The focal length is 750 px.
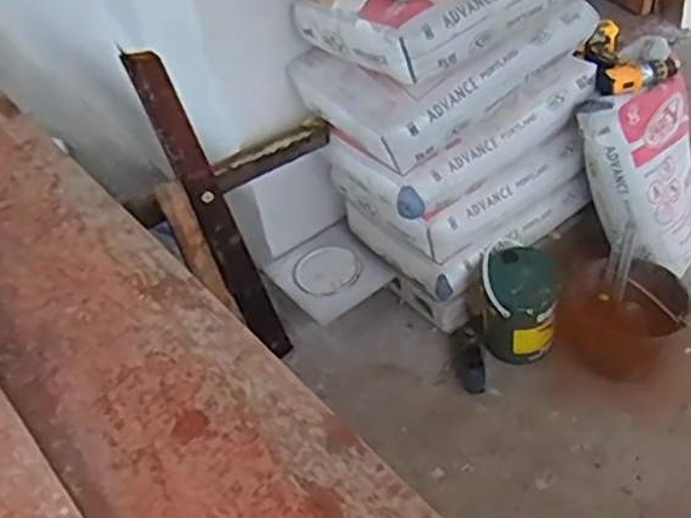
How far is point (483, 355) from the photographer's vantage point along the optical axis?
166.4 centimetres

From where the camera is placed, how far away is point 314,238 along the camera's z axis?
187.8cm

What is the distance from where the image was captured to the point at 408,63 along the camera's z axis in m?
1.294

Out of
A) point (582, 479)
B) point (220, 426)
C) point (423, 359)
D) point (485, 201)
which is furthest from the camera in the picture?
point (423, 359)

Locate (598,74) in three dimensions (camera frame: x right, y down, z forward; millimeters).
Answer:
(557, -409, 1570)

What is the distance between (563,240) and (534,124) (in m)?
0.382

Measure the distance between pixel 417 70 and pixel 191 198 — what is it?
498mm

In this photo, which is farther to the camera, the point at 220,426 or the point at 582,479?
the point at 582,479

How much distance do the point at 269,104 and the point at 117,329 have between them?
608 millimetres

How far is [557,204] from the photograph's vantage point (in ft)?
5.739

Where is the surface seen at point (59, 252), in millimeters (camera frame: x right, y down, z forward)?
(-470, -10, 1404)

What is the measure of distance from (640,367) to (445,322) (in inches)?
18.40

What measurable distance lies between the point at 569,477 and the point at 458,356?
368 millimetres

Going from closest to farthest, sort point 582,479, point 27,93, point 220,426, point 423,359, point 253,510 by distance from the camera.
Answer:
point 253,510 → point 220,426 → point 582,479 → point 423,359 → point 27,93

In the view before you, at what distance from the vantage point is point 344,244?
1.880 meters

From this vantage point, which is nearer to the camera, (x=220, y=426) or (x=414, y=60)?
(x=220, y=426)

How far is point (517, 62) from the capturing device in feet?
4.737

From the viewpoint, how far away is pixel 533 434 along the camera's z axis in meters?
1.543

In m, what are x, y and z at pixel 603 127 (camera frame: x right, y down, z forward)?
(0.550, -0.282, 1.519)

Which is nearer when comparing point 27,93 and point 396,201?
point 396,201

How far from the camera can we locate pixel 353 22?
4.410 ft

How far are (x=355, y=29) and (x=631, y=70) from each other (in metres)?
0.643

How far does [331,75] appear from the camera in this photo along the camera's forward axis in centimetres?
150.8
